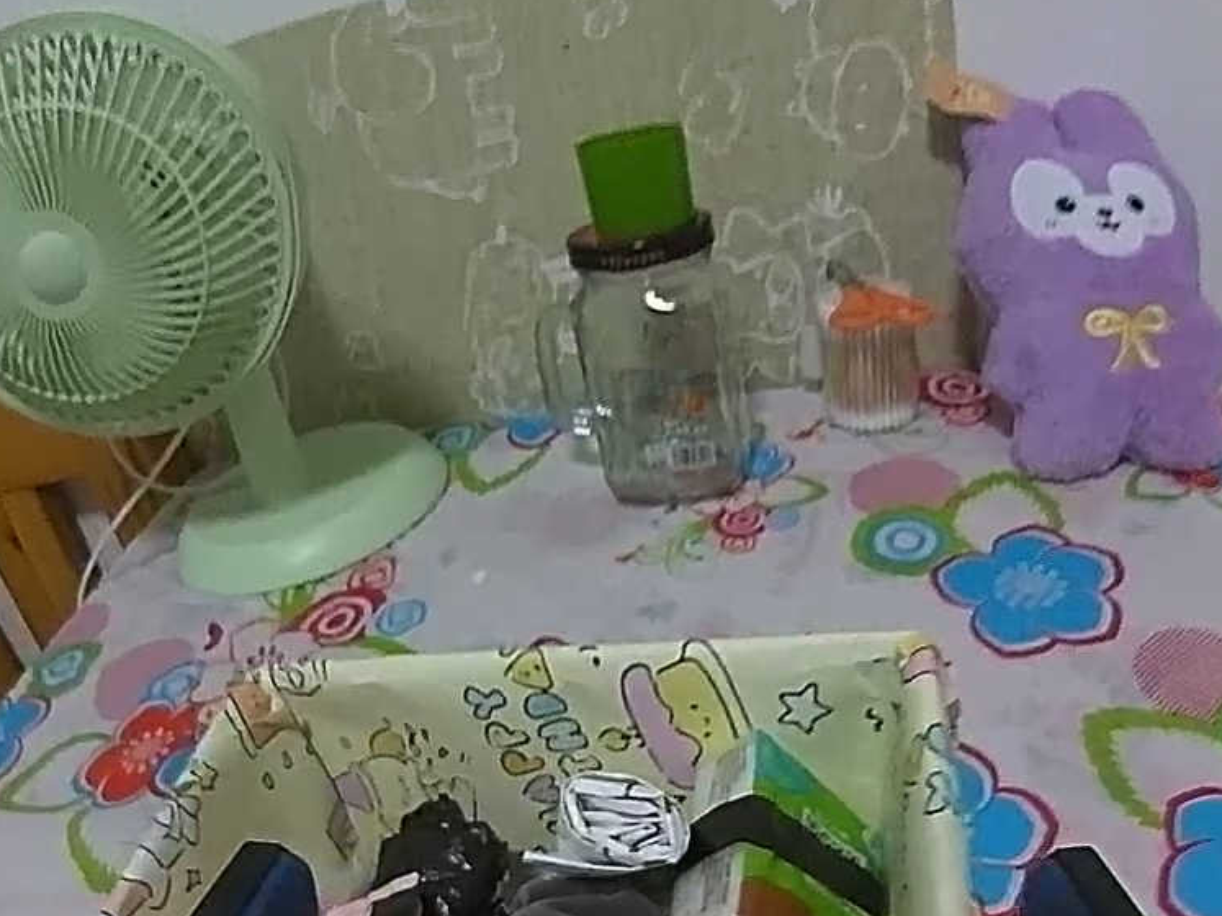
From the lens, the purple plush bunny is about 18.0 inches away.
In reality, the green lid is 1.9 inches wide.
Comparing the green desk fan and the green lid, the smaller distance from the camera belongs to the green desk fan.
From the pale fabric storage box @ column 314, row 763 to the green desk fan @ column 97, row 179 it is 10.8 inches.
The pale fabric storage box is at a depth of 11.5 inches.
